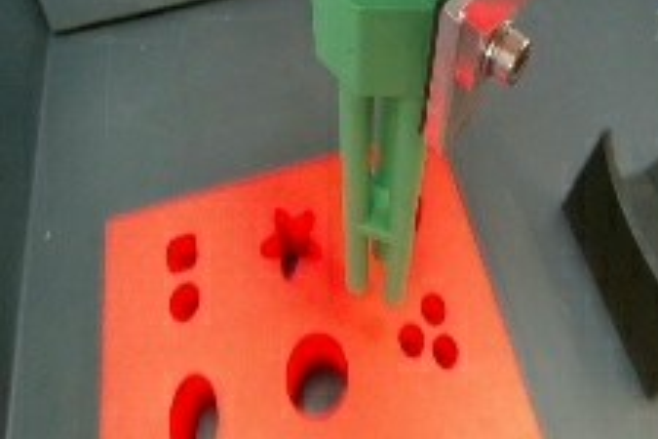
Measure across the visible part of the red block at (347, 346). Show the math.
Real size: about 23.4 cm
Opposite edges: (103, 346), (510, 346)
Size in the image = 510 - 103 = 407 px
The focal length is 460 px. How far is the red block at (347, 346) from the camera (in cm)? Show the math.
Depth = focal length * real size / size in the image = 460 * 23.4 / 407 = 26.4 cm
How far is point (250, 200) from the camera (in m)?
0.302
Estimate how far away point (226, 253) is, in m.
0.286
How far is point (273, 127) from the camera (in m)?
0.389
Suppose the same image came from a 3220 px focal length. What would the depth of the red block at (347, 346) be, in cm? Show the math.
Depth = focal length * real size / size in the image = 3220 * 23.4 / 407 = 185.1 cm
